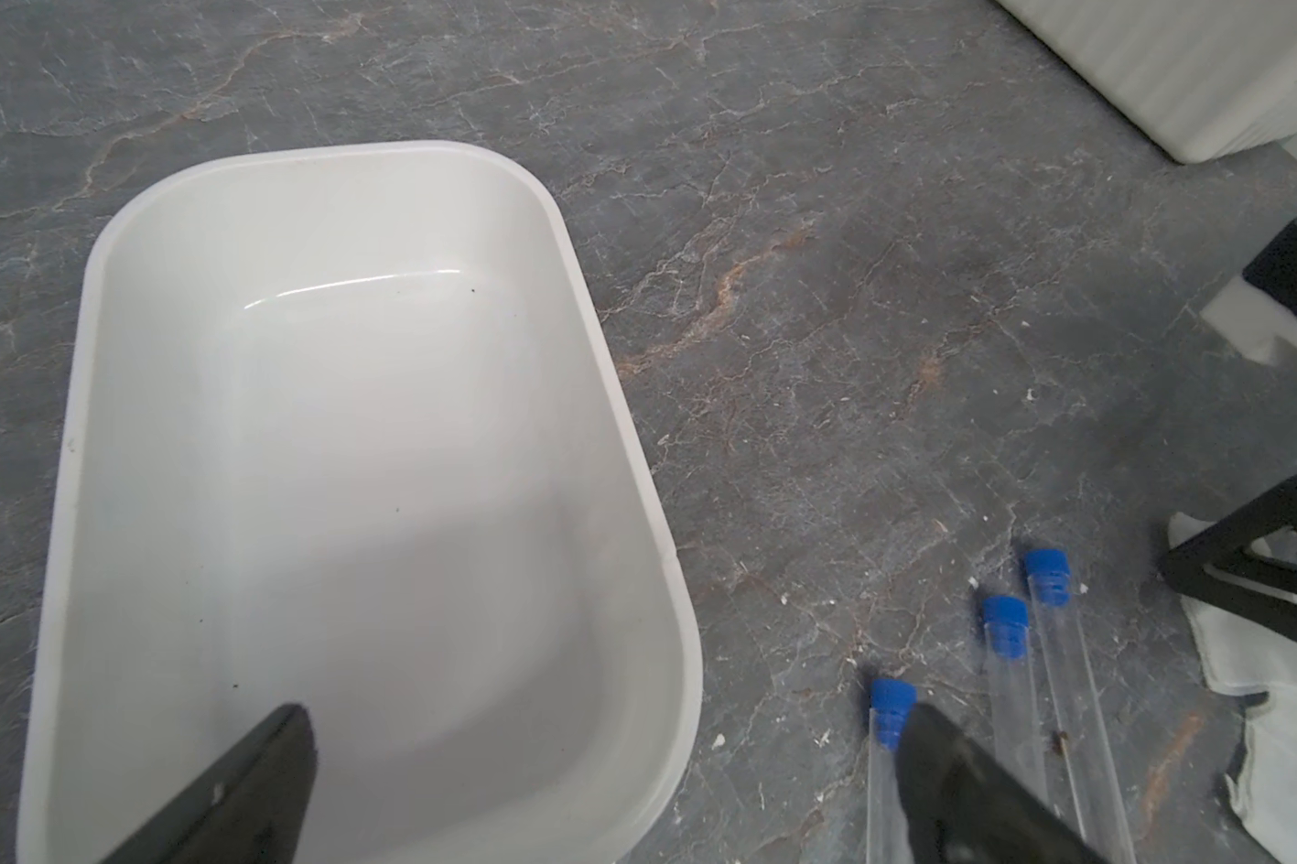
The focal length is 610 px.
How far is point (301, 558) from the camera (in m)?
0.227
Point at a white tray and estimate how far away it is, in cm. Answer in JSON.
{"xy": [367, 156], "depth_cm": 24.2}
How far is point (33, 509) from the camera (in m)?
0.224
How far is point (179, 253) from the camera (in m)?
0.226
